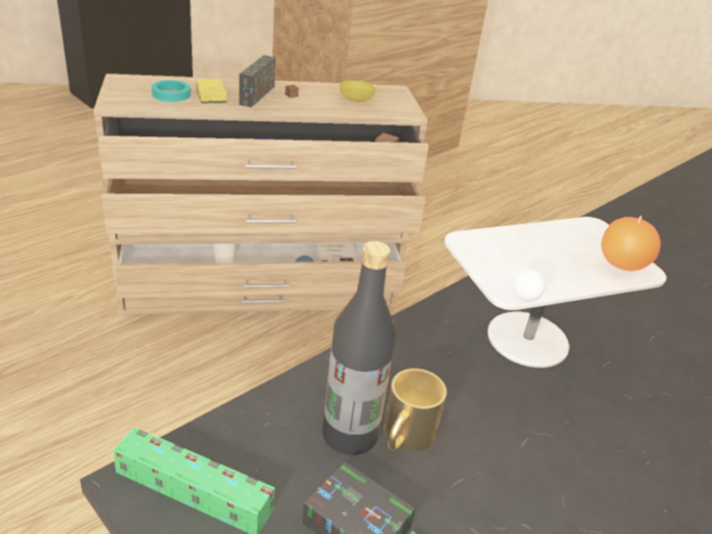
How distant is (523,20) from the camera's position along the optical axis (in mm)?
3841

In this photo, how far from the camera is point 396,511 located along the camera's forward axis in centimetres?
79.7

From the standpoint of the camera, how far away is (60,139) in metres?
3.117

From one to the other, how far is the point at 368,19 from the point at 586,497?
215.8cm

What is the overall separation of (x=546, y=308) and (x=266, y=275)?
1.028 m

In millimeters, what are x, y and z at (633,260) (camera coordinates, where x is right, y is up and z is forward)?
(398, 10, 991)

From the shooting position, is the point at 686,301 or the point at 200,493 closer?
the point at 200,493

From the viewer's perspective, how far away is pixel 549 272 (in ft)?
3.302

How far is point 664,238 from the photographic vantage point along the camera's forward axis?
1.465 metres

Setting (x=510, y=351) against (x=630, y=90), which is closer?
(x=510, y=351)

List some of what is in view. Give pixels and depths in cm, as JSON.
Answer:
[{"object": "box", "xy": [195, 481], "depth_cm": 79.9}]

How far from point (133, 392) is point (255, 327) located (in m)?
0.436

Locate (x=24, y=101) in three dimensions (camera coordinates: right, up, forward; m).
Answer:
(-1.633, 0.813, 3.403)

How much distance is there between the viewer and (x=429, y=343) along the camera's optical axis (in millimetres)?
1107

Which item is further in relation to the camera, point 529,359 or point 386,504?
point 529,359

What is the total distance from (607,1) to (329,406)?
3.696 metres

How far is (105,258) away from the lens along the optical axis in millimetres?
2416

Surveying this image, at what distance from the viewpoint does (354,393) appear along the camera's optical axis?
2.768 feet
